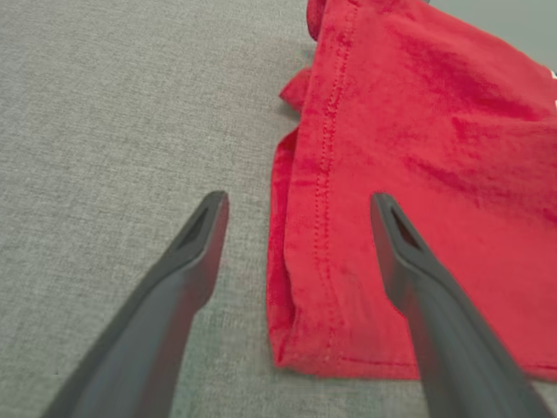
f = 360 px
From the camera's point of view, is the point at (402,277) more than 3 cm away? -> yes
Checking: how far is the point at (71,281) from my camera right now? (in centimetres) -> 12.0 cm
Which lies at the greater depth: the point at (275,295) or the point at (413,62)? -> the point at (413,62)
